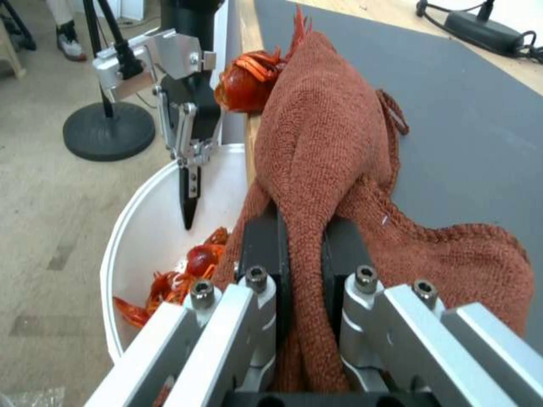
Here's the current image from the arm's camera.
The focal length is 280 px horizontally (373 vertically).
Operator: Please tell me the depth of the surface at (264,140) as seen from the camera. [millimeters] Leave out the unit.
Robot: 134
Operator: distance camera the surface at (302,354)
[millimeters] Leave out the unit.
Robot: 94
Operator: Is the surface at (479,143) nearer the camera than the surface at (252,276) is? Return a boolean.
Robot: False
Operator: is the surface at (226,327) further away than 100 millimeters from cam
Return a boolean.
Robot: False
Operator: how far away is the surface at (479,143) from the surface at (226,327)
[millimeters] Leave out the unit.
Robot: 306
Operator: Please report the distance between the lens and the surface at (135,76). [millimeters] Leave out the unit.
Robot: 230
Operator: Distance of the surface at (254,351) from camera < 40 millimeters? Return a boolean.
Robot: False
